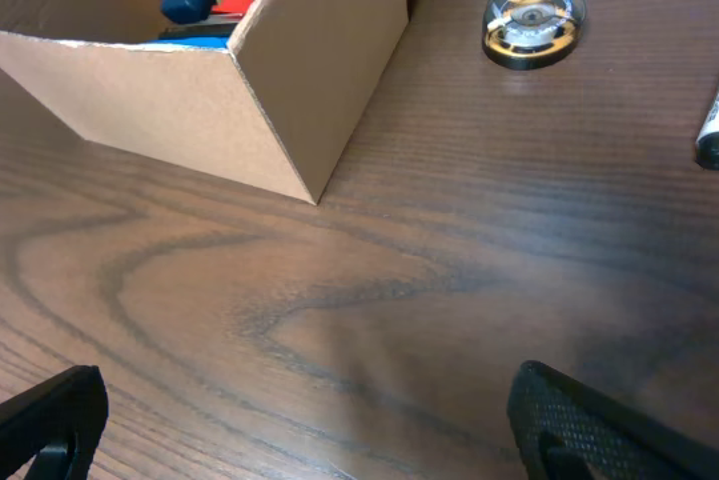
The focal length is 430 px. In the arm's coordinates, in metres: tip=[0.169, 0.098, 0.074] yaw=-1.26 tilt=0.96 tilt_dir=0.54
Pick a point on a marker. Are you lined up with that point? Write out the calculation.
Marker: pixel (715, 135)
Going straight down, the gripper lands at: (372, 430)
Error right in the image ≈ 0.142 m
Error up in the image ≈ 0.101 m
Image right, in the arm's axes = (cos(yaw), sin(yaw)) = (cos(-1.26), sin(-1.26)) = (0.306, -0.952)
Image up, in the arm's axes = (-sin(yaw), cos(yaw)) = (0.952, 0.306)
Move = error right × image right + error up × image up = 0.142 × (0.306, -0.952) + 0.101 × (0.952, 0.306) = (0.140, -0.104) m
New position = tip + move = (0.169, 0.098) + (0.140, -0.104) = (0.309, -0.006) m
Distance to move = √(0.140² + (-0.104)²) = 0.174 m
Lined up (within 0.02 m)? 0.174 ≥ 0.02, so no
